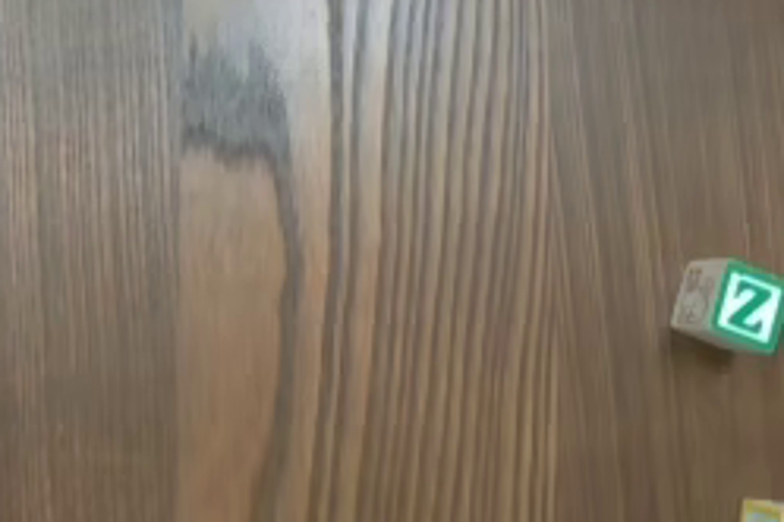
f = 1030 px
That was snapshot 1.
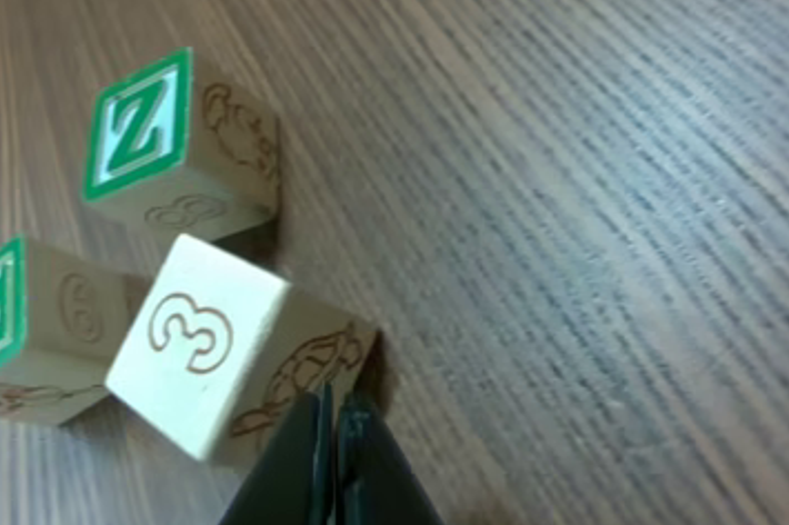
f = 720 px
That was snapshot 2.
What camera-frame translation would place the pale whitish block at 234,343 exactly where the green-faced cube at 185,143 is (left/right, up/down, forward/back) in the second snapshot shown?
Left by 1.3 centimeters / up by 3.2 centimeters / forward by 2.8 centimeters

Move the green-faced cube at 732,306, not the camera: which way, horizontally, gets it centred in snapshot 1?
Left

